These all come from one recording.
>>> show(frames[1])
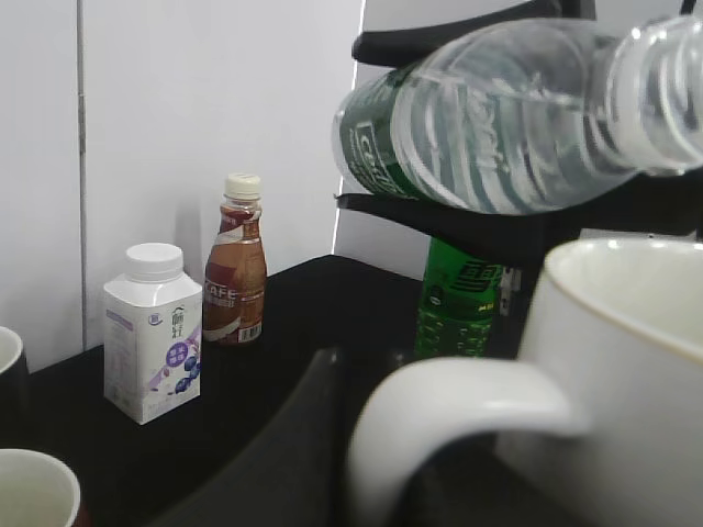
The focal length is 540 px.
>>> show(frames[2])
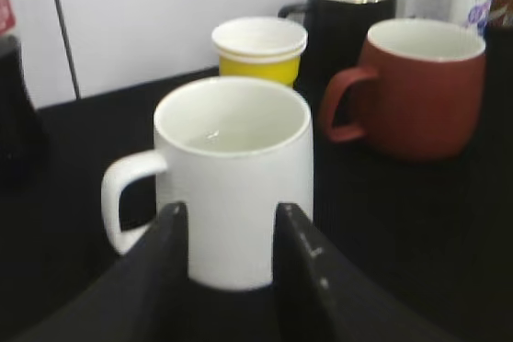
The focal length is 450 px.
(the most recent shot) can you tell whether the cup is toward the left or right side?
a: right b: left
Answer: a
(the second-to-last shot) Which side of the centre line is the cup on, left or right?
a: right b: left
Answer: b
